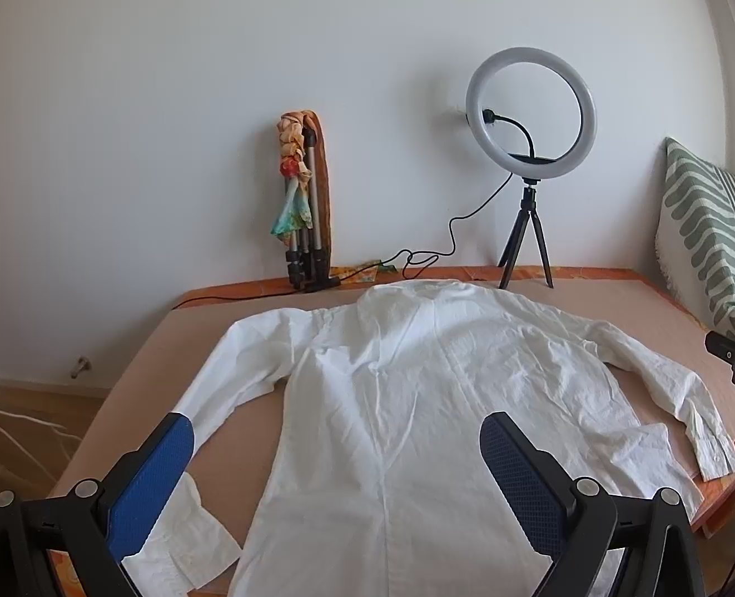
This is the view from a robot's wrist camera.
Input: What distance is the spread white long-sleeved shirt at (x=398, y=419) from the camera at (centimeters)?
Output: 33.8 cm.
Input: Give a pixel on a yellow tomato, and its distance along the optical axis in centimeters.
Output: Not in the image.
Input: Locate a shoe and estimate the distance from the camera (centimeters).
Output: Not in this picture.
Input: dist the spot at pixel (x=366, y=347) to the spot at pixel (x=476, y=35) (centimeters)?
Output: 63.5 cm.
